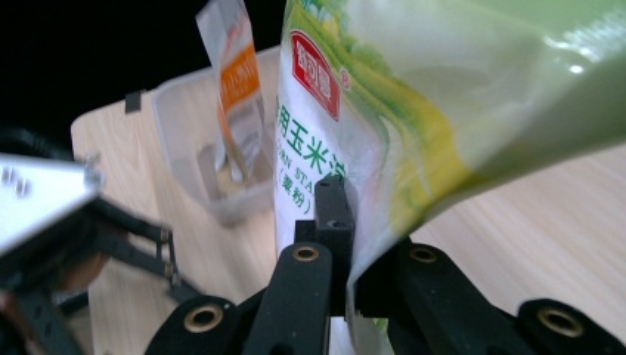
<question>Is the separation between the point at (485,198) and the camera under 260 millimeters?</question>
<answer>no</answer>
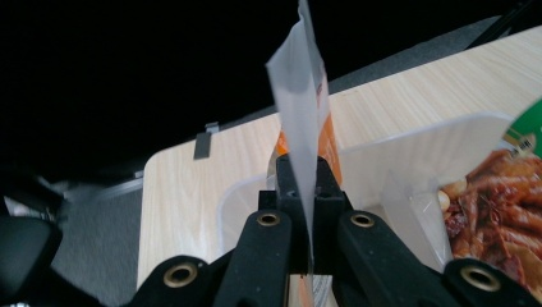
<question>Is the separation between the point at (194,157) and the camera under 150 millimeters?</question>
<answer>no</answer>
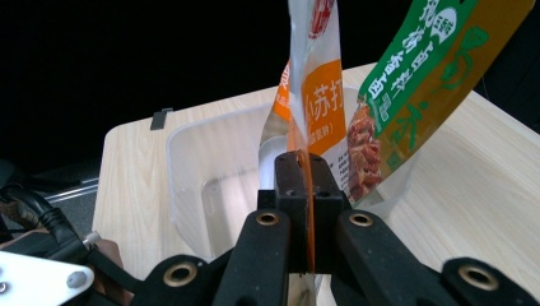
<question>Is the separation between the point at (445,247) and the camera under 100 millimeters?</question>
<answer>no</answer>
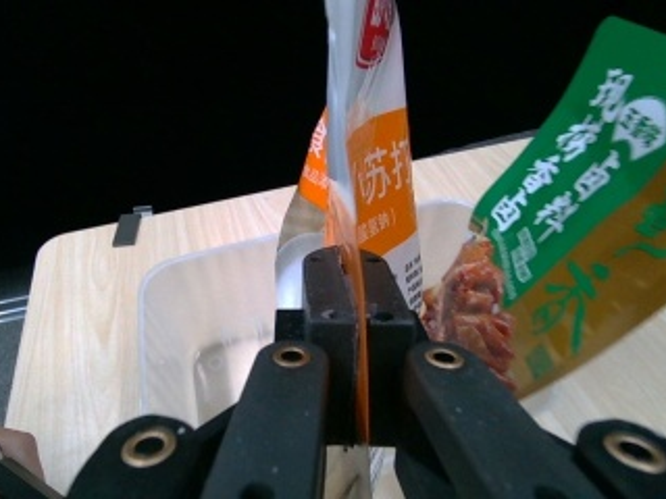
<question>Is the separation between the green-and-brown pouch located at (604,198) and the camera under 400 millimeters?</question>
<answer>yes</answer>
